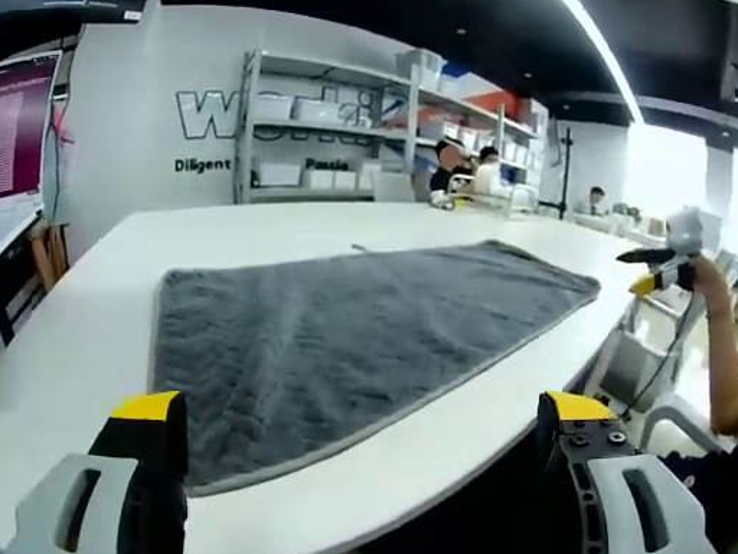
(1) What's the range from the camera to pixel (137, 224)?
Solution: 72.6 cm
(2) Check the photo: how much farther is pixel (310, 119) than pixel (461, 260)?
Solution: 185.1 cm
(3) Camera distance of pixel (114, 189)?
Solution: 184.8 cm
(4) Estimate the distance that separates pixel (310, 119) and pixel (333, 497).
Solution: 279.8 cm
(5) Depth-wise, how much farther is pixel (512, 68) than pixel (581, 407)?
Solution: 320.8 cm
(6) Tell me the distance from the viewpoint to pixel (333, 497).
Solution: 13.8 cm
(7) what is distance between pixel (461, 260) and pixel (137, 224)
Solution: 90.4 cm
